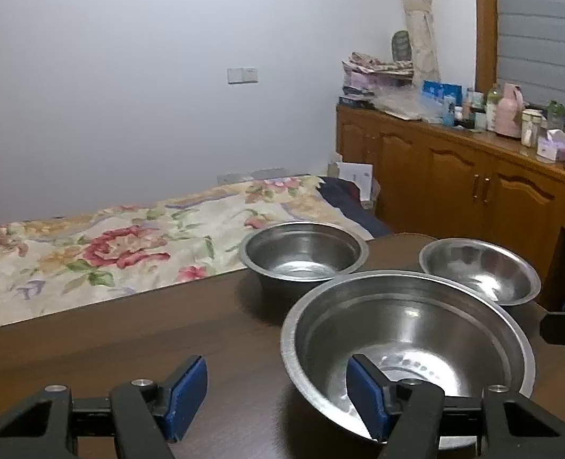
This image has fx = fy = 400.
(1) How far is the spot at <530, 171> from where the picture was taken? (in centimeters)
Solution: 113.4
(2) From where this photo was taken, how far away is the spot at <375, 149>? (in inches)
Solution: 77.5
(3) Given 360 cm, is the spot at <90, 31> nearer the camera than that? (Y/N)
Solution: Y.
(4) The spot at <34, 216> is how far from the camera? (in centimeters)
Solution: 175.0
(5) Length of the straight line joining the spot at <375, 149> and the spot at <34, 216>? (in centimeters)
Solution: 177.6
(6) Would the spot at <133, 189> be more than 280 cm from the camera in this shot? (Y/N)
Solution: N.
